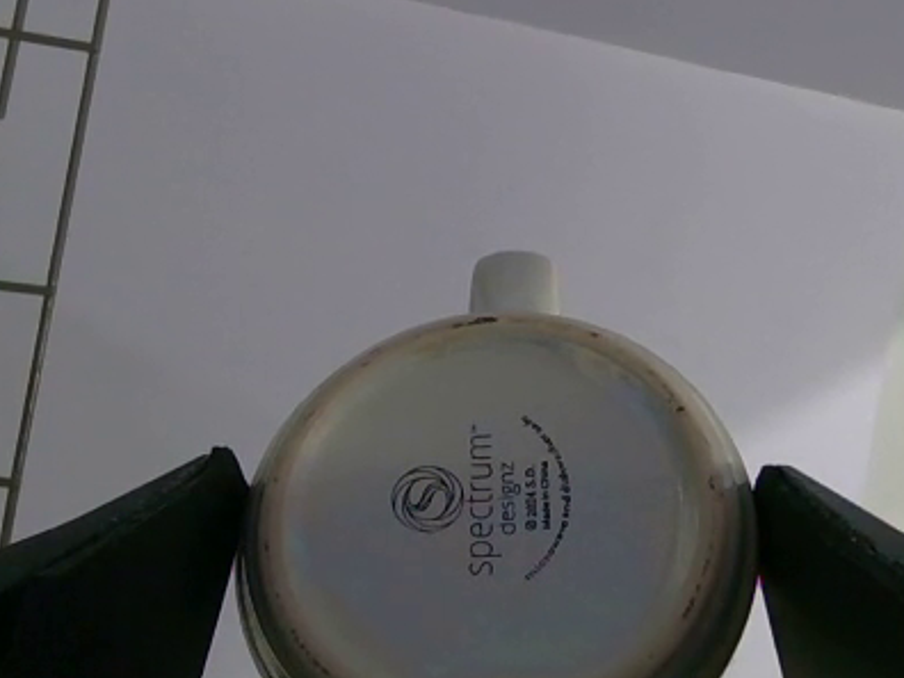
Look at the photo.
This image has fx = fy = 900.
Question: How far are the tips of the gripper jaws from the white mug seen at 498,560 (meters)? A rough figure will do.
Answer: 0.02

